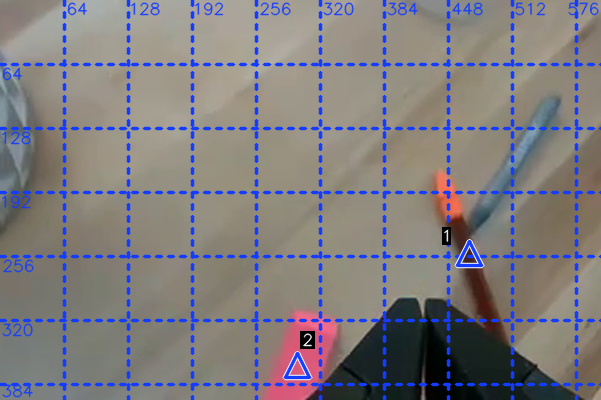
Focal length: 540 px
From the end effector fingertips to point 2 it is 14.2 centimeters.
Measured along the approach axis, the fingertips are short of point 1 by 14.4 centimeters.
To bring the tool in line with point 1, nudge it right.
